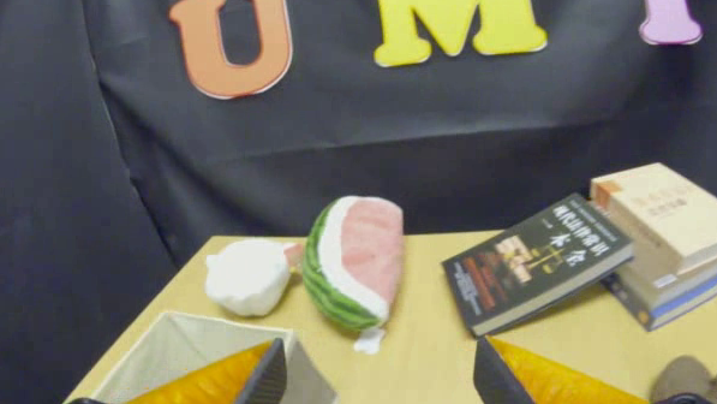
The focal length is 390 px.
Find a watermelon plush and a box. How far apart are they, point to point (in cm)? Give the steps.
Watermelon plush: pixel (350, 268), depth ≈ 52.8 cm
Box: pixel (184, 340), depth ≈ 41.8 cm
Difference in the image plane ≈ 24.2 cm
Depth difference = 52.8 - 41.8 = 11.0 cm
Total distance = √(difference in the image plane² + depth difference²) = √(24.2² + 11.0²) = 26.6 cm
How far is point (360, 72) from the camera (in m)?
0.779
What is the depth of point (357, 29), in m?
0.745
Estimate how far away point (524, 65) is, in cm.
71.8
